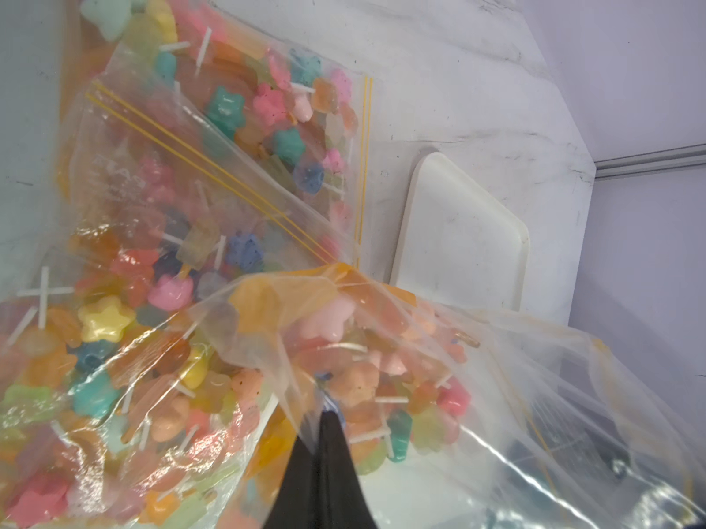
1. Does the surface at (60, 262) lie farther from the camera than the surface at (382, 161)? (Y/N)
N
